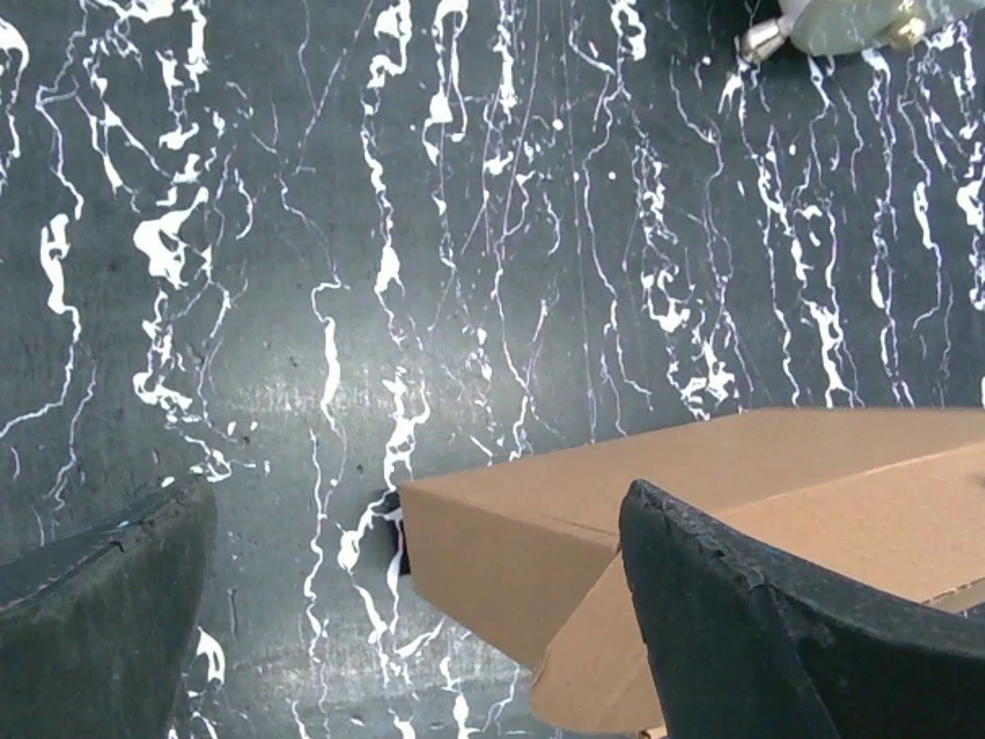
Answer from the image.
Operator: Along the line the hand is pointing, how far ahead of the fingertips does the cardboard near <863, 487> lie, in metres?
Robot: 0.044
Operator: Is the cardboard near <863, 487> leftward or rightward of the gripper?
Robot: right
